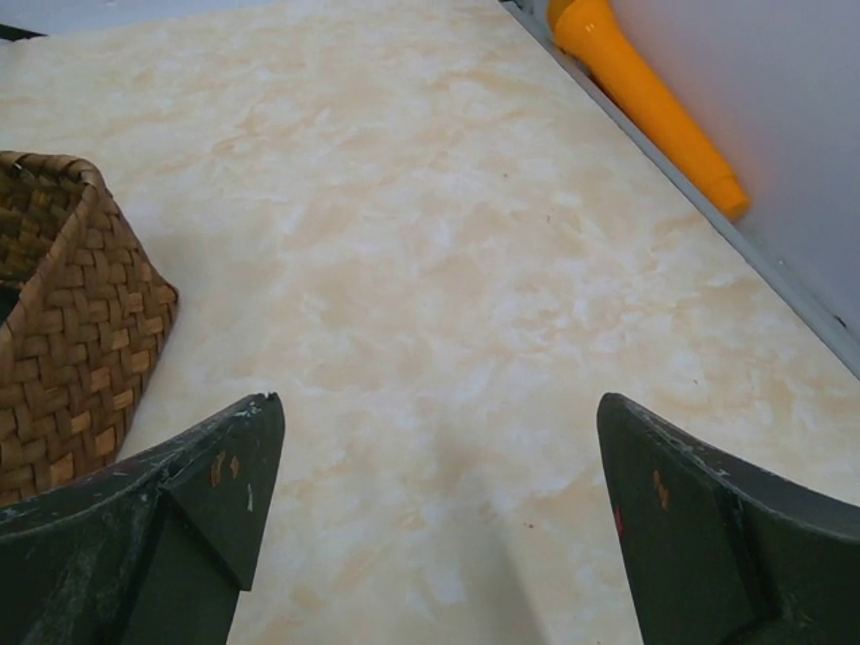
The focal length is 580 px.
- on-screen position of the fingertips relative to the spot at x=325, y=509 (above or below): above
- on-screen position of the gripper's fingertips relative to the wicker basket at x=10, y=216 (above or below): below
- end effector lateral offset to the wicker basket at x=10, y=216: 18.3 centimeters left
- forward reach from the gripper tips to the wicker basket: 11.3 centimeters
